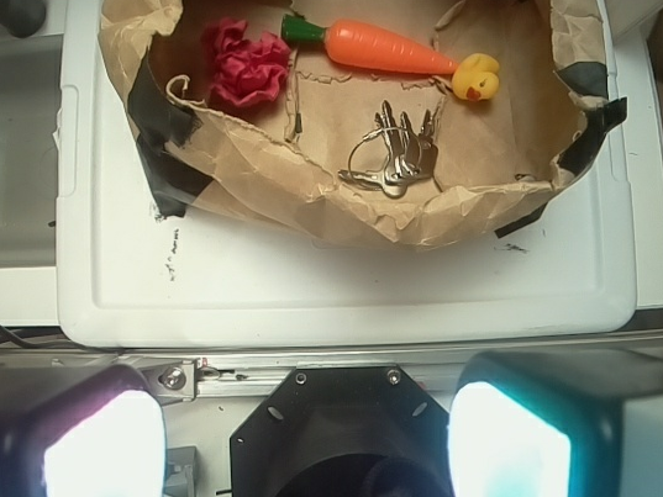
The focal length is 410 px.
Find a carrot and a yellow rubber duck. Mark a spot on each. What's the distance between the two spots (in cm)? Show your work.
Carrot: at (356, 43), depth ≈ 26.7 cm
Yellow rubber duck: at (474, 83), depth ≈ 26.0 cm
Difference across the image ≈ 8.2 cm
Depth difference = 26.7 - 26.0 = 0.7 cm
Total distance = √(difference across the image² + depth difference²) = √(8.2² + 0.7²) = 8.2 cm
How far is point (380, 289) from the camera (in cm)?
27.9
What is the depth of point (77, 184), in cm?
28.6
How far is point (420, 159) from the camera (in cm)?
28.0
